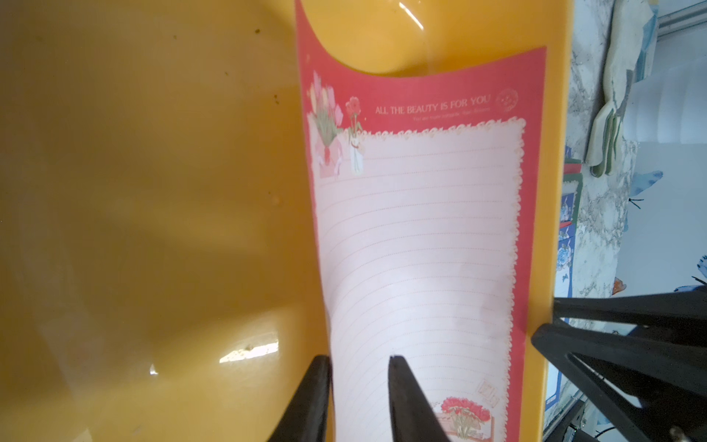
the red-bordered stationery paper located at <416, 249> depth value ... 13 centimeters
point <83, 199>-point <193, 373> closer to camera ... point <83, 199>
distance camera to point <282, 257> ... 12 centimeters
